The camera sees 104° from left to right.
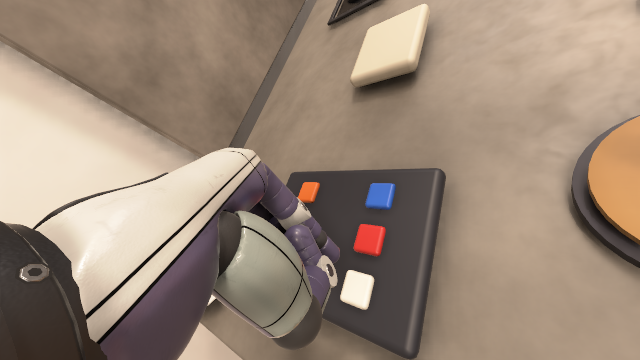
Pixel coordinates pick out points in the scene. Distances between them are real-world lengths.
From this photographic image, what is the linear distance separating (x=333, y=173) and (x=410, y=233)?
0.12 meters

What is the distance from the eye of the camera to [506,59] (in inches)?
10.76

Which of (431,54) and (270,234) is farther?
(431,54)

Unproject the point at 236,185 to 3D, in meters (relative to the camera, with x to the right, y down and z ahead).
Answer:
(-0.032, 0.002, 0.095)

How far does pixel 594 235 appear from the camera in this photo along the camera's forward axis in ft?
0.56

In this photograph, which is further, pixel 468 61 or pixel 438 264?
pixel 468 61

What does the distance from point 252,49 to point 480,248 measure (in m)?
0.70

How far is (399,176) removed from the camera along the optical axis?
0.824ft

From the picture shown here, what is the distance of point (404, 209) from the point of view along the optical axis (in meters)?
0.23

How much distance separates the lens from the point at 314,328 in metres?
0.10

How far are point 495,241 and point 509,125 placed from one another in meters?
0.11

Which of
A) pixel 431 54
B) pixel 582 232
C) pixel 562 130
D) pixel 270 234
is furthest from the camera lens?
pixel 431 54

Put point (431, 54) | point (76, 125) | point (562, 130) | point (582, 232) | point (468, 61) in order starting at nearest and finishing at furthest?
point (582, 232) → point (562, 130) → point (468, 61) → point (431, 54) → point (76, 125)

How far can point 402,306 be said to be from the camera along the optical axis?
7.63 inches

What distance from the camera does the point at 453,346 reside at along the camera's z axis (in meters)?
0.19

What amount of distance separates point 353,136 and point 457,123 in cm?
13.4

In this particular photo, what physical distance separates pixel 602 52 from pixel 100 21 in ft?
2.28

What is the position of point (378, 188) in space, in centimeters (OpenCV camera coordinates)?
(5.9, 0.9, 25.3)

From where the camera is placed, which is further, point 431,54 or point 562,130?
point 431,54

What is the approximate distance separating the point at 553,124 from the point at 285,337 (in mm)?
269

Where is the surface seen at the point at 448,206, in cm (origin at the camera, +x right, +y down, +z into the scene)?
(12.1, 2.5, 23.6)

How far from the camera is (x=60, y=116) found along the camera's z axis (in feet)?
1.49

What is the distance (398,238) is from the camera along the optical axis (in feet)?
0.73
